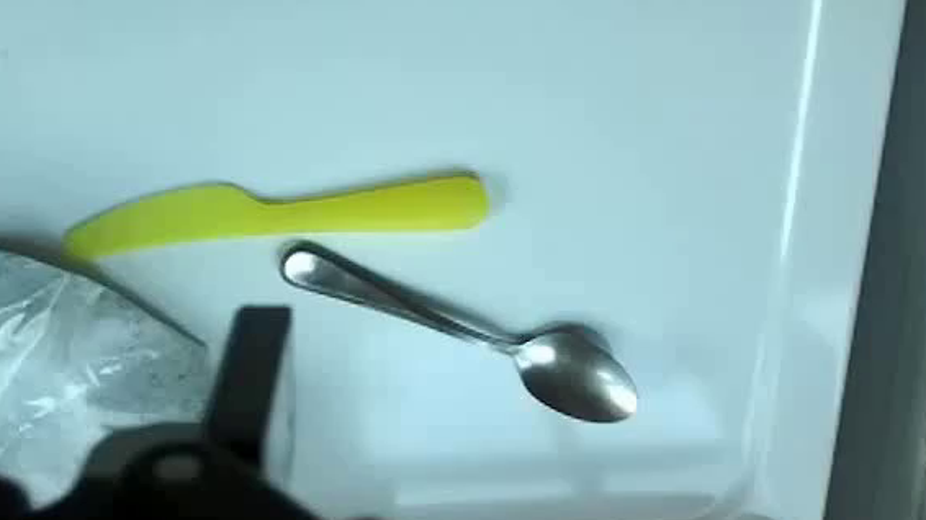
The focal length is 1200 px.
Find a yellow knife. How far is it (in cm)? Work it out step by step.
Location: (429, 205)
Edge pixels: (72, 228), (487, 194)
Span in pixels = sqrt((487 - 72)**2 + (228 - 194)**2) = 416 px
True span ~ 16.9 cm
Distance from the camera = focal length * true span / span in pixels = 1200 * 16.9 / 416 = 48.8 cm
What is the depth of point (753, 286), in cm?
52.1
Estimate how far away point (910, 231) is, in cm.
53.2
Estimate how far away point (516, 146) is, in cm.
48.9
